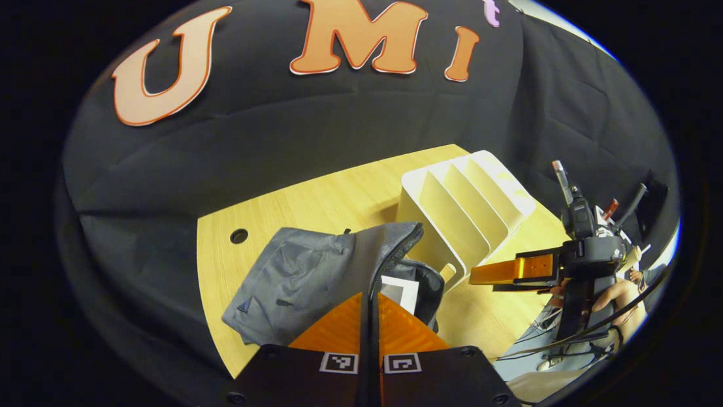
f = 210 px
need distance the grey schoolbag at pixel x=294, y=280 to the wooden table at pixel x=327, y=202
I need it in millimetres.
300 mm.
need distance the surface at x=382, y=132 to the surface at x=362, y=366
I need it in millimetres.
723 mm.
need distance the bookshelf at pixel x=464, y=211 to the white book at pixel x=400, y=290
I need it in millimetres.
226 mm.
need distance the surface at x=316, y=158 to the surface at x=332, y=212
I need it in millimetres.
206 mm.
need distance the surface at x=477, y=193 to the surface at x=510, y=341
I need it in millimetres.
428 mm.
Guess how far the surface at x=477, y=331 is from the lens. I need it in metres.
0.317 m.
